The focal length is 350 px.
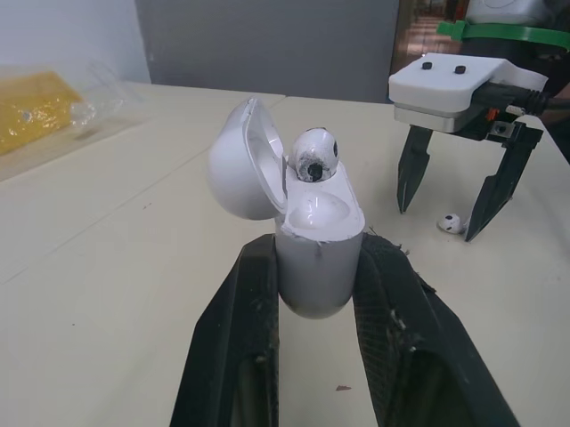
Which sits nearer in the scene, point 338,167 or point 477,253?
point 338,167

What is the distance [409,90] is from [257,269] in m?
0.152

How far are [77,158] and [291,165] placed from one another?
39.3 centimetres

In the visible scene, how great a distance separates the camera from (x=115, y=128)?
0.473 metres

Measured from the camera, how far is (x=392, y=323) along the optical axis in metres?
0.062

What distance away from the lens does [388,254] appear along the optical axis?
7.8 centimetres

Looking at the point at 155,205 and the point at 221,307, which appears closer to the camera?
the point at 221,307

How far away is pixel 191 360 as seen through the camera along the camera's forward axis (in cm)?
6.0

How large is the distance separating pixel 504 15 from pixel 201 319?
0.227 meters

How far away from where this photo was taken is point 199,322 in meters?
0.066

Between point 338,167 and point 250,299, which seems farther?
point 338,167

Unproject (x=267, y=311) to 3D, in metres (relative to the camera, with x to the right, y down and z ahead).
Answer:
(-0.003, 0.018, 0.064)

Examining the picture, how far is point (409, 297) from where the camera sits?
0.065 meters

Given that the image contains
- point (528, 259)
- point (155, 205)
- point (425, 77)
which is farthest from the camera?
point (155, 205)

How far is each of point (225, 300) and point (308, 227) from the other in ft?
0.074

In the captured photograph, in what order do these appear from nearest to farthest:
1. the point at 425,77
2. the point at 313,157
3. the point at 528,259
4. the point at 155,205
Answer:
the point at 313,157 < the point at 425,77 < the point at 528,259 < the point at 155,205

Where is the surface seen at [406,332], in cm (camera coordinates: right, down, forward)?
(2.1, 2.1, 6.0)

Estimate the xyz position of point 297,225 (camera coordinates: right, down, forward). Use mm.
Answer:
(2, 3, 75)

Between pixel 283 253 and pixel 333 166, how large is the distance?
1.00 inches

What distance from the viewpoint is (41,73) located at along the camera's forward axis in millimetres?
442

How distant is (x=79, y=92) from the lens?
45.5 cm

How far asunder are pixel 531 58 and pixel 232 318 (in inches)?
8.81

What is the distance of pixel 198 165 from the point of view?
36.9 centimetres
